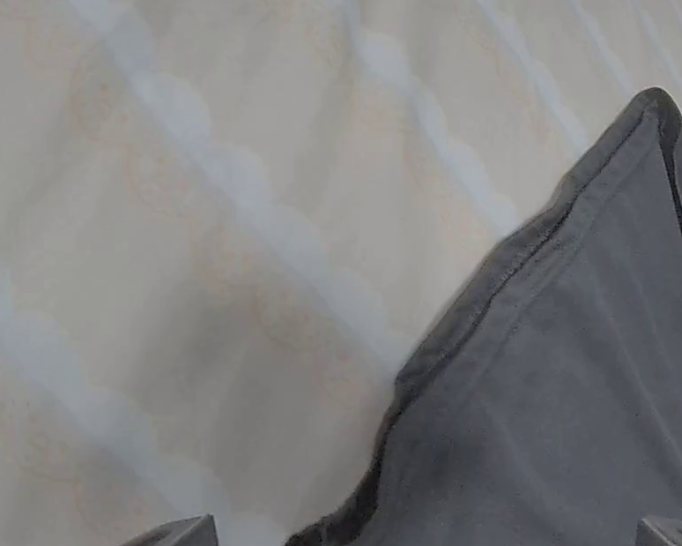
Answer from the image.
### What's the extra depth of the point at [500, 59] beyond the point at [69, 369]? Measure in meters. Reply in plain English.
Looks like 0.075 metres.

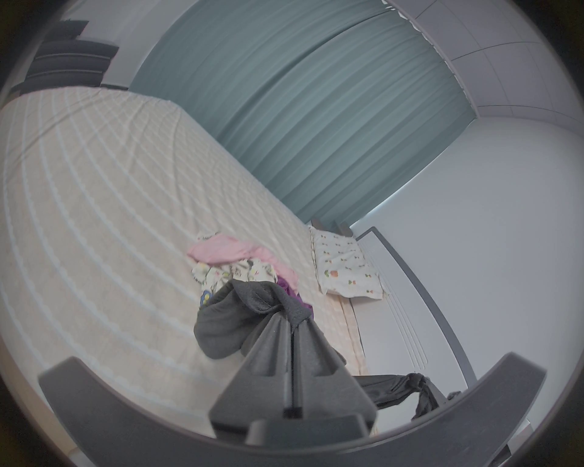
### What's the extra depth of the point at [338, 184] beyond the point at [419, 214]? Measure in meters. Reply in plain English.
Looks like 0.490 metres.

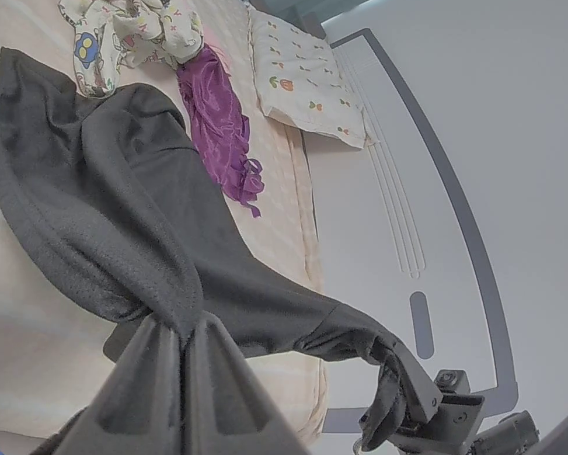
### What's the extra depth of the point at [439, 12] beyond the point at [15, 130]? Measure in meters. Reply in plain English.
Looks like 0.964 metres.

